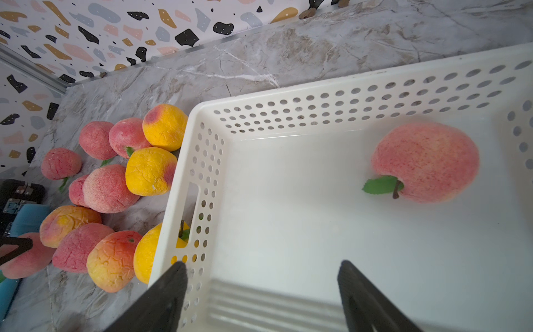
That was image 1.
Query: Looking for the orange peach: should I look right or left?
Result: Left
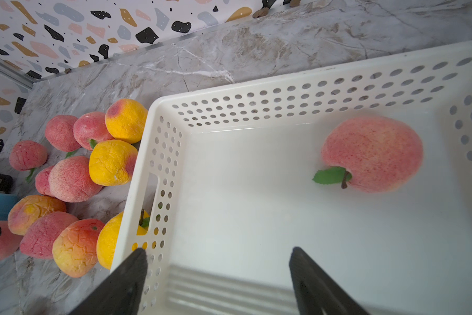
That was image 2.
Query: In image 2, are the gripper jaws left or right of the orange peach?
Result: Right
